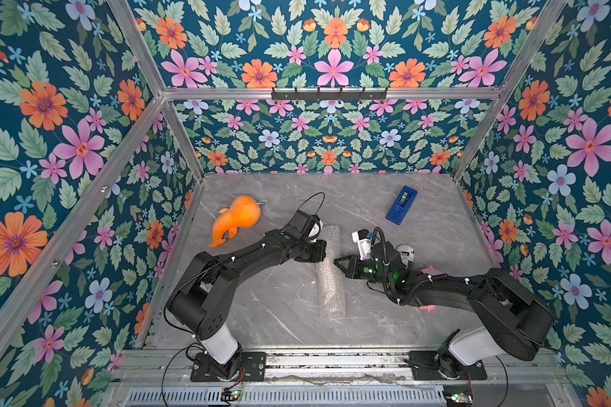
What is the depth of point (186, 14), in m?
0.77
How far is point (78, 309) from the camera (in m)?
0.65
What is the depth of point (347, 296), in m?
0.88
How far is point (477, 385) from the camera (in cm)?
73.2
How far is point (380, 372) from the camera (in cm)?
74.7
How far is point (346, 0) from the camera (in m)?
0.74
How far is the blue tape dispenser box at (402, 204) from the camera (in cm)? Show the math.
Physical size: about 16.5 cm
Edge pixels: (392, 222), (411, 187)
Size in pixels = sqrt((411 - 392)^2 + (222 - 187)^2) = 40 px
Focal length: about 270 px
Distance from the camera = focal length * physical size / size in pixels = 270 * 16.5 / 40 = 111.4 cm
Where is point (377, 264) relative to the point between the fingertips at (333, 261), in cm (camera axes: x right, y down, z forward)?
10.2, -2.9, -16.1
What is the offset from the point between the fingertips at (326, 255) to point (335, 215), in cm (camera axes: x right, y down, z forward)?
4.8, -12.4, 20.5
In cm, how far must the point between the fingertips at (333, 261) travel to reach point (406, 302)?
26.1
